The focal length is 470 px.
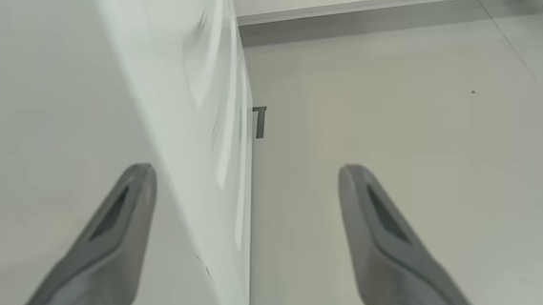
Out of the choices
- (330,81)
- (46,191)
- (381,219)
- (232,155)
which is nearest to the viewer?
(381,219)

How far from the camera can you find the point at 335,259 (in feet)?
1.76

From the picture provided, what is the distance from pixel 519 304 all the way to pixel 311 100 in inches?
15.75

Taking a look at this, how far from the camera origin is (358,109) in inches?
28.71

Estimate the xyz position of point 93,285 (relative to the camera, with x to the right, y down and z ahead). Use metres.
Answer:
(-0.028, 0.021, 0.072)

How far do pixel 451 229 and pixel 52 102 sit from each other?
1.529 ft

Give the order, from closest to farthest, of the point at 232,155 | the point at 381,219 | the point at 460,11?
the point at 381,219, the point at 232,155, the point at 460,11

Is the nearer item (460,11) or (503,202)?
(503,202)

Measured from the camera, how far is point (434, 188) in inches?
23.67

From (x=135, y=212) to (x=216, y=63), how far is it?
1.220 ft

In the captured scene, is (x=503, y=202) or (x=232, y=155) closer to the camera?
(x=232, y=155)

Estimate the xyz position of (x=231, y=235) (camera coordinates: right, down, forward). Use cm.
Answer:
(-3.8, 7.7, 43.4)

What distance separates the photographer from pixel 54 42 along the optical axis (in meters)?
0.20

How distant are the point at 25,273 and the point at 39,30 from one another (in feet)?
0.67

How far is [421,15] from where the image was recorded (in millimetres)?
905

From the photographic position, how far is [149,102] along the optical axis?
0.24m

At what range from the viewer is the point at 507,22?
0.86 m

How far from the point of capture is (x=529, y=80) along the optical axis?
0.73 m

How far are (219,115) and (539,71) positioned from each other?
0.56 m

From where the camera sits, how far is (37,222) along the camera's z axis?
0.29 metres

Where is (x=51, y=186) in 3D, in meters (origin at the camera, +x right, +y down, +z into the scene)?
(-0.130, 0.020, 0.267)

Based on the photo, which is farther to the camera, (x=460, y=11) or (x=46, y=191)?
(x=460, y=11)

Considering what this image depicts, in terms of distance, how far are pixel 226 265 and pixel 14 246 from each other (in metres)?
0.16
